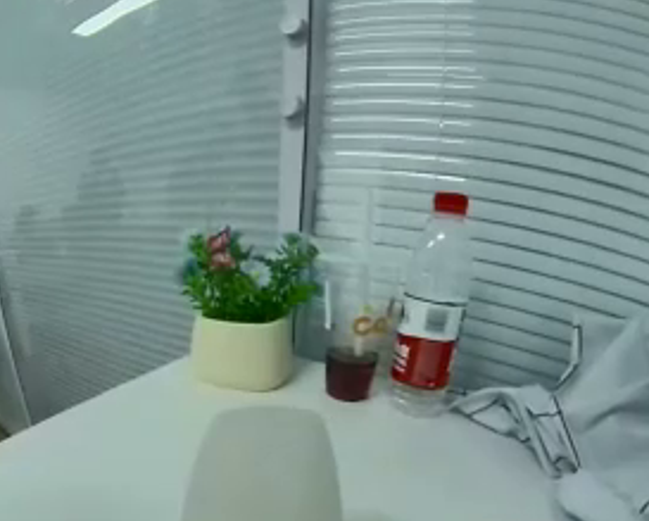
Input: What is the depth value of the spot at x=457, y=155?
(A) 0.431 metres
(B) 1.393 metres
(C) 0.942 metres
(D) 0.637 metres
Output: A
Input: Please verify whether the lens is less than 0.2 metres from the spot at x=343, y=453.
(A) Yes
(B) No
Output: B
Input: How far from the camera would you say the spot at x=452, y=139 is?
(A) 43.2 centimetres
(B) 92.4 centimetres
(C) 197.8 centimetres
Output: A
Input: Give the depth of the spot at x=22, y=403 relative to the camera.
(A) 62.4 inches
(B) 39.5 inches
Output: B
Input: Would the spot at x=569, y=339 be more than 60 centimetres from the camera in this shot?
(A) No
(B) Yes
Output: A
